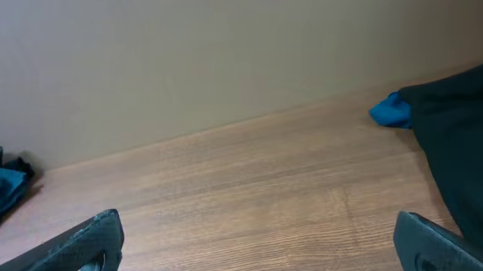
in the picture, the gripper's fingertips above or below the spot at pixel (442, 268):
above
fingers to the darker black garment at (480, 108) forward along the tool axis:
289 millimetres
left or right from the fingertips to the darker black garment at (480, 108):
right
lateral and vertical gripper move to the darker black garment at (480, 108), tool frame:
right: 294 millimetres; down: 74 millimetres
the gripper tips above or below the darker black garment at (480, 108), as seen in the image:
below
